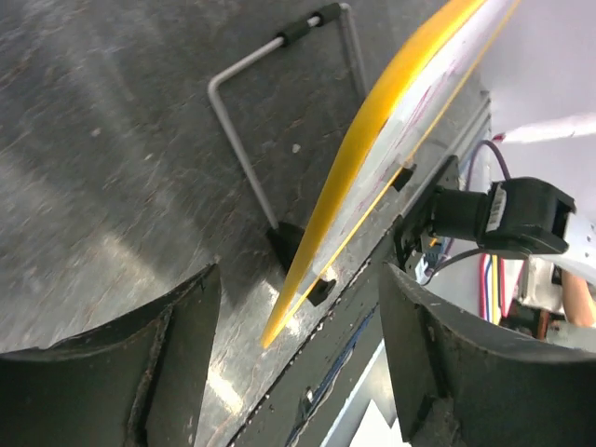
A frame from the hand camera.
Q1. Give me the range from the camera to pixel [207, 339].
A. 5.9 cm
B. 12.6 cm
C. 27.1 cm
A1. B.

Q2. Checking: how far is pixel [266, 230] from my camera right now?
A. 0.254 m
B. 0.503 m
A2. A.

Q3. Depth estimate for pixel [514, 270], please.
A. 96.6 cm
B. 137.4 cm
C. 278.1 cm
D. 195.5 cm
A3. A.

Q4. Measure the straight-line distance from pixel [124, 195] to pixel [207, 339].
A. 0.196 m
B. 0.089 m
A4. B.

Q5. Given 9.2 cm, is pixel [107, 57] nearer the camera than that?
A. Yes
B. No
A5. B.

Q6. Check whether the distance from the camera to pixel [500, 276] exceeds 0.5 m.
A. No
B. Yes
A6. B.

